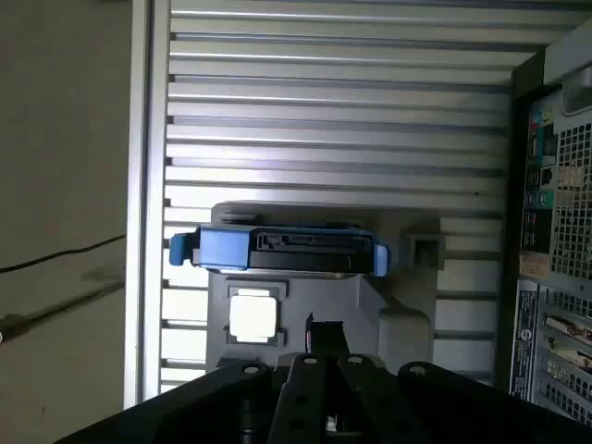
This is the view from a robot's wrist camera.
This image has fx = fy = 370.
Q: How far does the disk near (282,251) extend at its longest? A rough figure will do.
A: 4 in.
